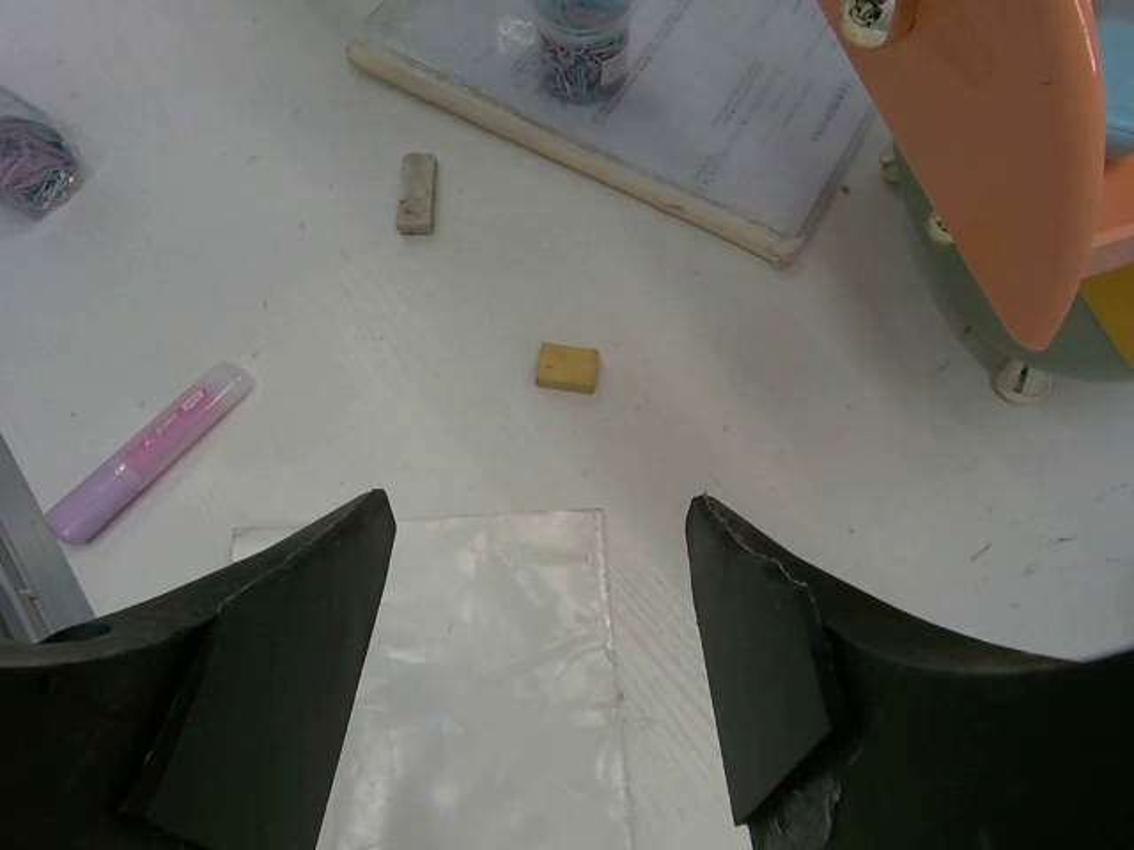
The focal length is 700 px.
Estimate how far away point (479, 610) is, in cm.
33.5
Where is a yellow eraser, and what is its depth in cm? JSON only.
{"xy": [564, 367], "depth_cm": 37.5}
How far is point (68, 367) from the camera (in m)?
0.390
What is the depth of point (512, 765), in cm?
31.0
